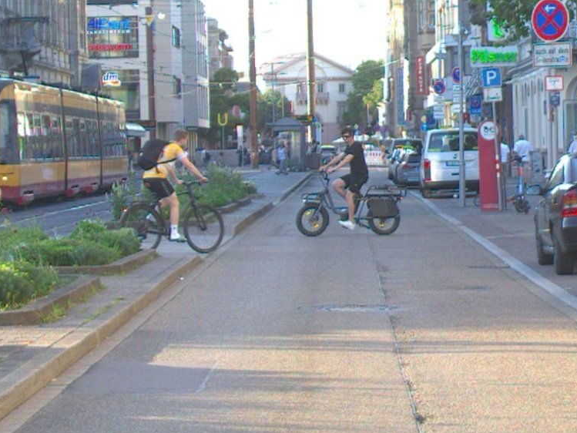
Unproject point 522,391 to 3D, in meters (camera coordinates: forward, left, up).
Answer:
(16.22, -1.44, -1.07)

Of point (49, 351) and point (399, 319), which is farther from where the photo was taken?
point (399, 319)

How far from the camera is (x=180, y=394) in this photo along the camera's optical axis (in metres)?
16.3

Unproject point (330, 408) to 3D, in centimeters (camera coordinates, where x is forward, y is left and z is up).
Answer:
(1529, -24, -110)

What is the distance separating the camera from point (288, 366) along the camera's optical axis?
60.4 feet

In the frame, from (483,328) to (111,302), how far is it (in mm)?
4256

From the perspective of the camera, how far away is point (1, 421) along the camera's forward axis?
14.2 m

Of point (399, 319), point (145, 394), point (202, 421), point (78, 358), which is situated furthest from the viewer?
point (399, 319)

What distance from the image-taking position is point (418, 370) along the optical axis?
1783 cm

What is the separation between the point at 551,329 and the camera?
2150cm

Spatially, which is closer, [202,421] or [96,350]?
[202,421]

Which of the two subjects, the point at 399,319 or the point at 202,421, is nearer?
the point at 202,421

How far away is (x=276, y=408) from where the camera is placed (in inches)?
605

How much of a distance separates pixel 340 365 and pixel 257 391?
199cm

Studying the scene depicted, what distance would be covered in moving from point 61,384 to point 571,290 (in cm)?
1165

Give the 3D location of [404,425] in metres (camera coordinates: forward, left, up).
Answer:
(14.42, -0.63, -1.14)

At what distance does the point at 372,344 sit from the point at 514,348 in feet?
4.33

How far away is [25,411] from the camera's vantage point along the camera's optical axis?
1487 cm

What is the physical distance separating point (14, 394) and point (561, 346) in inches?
223

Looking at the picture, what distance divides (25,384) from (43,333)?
14.0 ft

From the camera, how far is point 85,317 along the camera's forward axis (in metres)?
22.3

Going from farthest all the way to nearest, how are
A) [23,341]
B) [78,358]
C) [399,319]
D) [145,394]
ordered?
[399,319] > [23,341] > [78,358] > [145,394]

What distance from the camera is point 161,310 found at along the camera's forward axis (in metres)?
24.5
